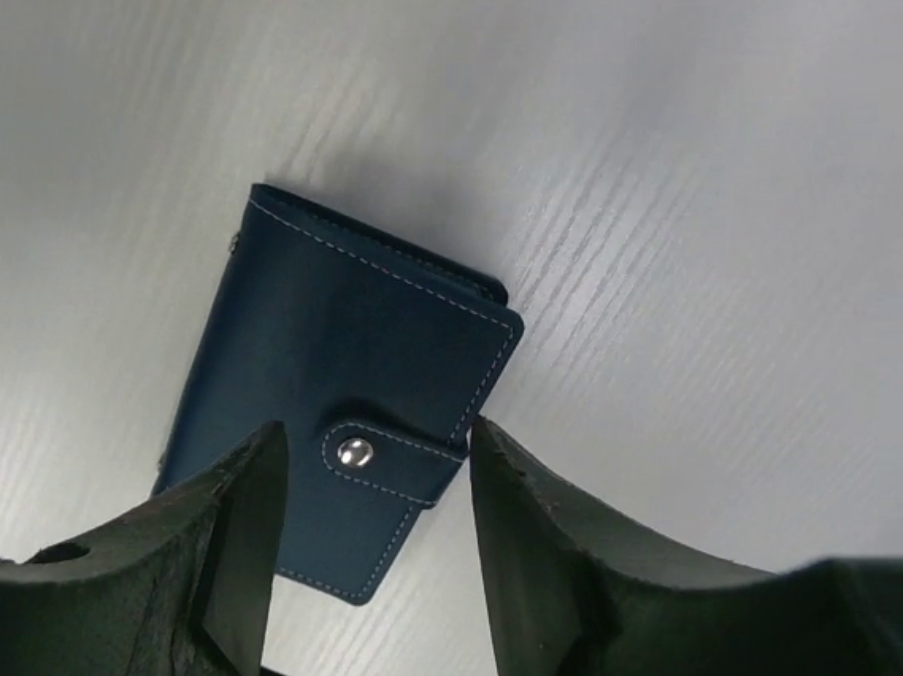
Query: How far is the dark-blue card holder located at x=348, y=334 from the end of the gripper fingers? (Unit: mm) Don't use digits.
Result: twenty-eight millimetres
